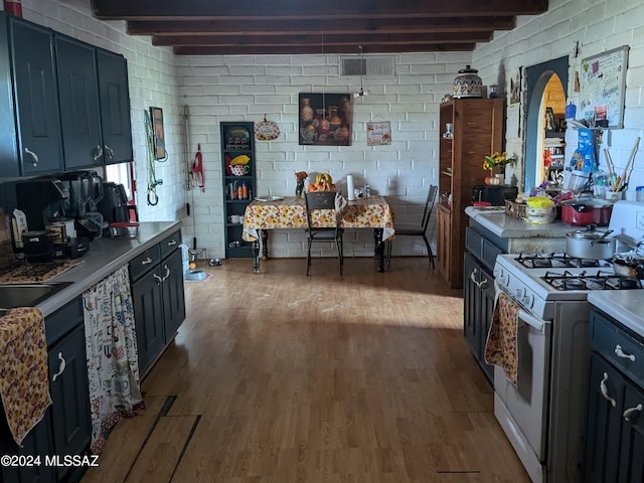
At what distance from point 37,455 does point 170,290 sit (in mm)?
1926

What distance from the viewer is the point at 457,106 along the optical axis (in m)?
5.50

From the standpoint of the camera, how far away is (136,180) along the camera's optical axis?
17.3ft

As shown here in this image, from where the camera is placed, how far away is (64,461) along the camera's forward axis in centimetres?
249

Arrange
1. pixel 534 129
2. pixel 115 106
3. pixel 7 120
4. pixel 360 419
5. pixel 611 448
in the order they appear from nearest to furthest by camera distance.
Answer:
1. pixel 611 448
2. pixel 7 120
3. pixel 360 419
4. pixel 115 106
5. pixel 534 129

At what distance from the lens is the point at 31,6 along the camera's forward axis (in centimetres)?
347

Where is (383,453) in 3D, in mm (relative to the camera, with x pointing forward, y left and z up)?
(2861, -290, -992)

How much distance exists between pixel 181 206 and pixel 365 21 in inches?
118

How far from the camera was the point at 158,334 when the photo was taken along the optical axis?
3852 mm

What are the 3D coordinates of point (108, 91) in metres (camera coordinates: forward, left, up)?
(3.83, 1.34, 0.94)

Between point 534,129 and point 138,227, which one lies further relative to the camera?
point 534,129

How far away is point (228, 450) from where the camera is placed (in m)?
2.91

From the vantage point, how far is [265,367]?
3.92 metres

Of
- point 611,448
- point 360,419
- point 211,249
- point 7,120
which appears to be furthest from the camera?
point 211,249

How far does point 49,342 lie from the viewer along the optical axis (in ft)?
7.68

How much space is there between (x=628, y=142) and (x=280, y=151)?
4336 millimetres

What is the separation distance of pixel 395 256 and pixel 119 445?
15.4 feet

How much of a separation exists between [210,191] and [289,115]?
128cm

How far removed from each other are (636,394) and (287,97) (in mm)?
5627

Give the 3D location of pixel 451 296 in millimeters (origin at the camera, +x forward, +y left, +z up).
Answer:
(5480, -1160, -492)

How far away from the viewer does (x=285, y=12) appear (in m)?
4.50

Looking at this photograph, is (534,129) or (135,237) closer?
(135,237)

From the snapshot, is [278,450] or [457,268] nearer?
[278,450]
